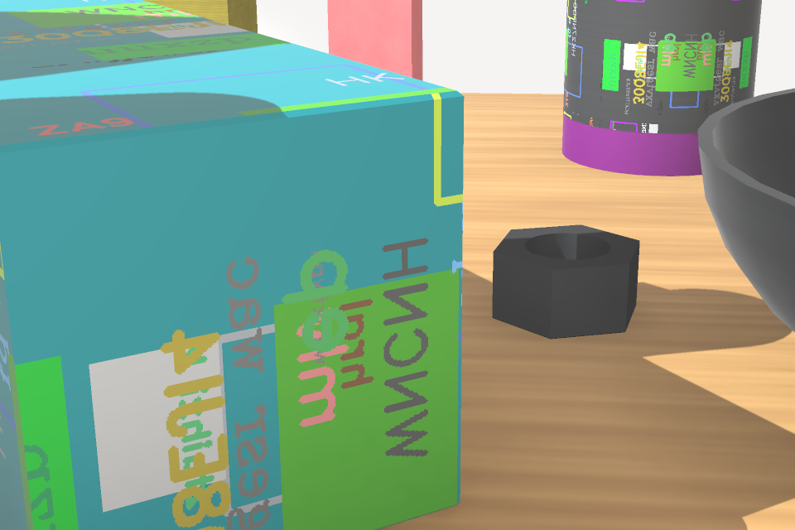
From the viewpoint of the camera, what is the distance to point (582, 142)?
43.7 centimetres

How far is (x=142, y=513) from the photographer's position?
18.1 centimetres

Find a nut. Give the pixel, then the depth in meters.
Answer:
(565, 284), 0.281 meters

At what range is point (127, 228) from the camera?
0.549 feet

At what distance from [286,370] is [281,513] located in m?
0.02

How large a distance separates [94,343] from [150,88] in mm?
45

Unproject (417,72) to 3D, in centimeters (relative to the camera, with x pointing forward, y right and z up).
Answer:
(230.2, 3.8, 36.0)

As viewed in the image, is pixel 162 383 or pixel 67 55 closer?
pixel 162 383

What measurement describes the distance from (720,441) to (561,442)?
3.0 centimetres

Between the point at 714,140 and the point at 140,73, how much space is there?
12.1 cm

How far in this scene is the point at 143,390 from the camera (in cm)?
17.5

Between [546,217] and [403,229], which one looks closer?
[403,229]

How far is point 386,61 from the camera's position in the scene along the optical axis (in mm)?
2191

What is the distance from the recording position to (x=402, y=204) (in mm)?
189

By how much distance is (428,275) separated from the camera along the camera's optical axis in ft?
0.64

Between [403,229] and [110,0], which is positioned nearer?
[403,229]

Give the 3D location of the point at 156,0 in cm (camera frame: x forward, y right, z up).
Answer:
(295.3, -57.9, 63.5)

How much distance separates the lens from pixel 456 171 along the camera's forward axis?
0.632 ft
